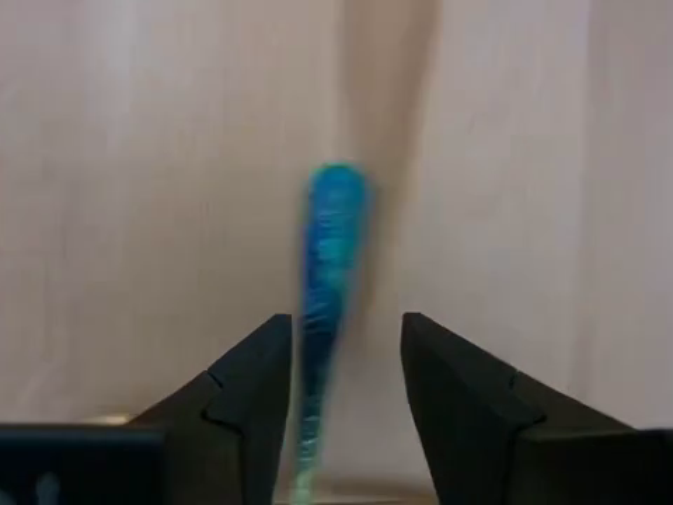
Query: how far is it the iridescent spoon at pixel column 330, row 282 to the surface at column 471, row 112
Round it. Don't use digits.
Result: six centimetres
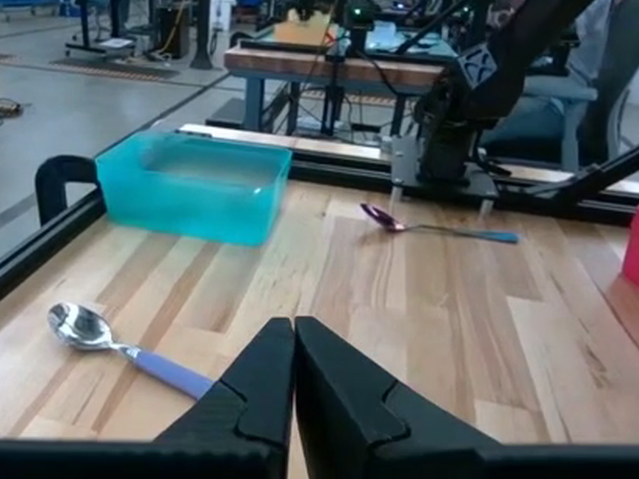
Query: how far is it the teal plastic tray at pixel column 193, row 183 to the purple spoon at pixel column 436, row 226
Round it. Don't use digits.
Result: twenty-eight centimetres
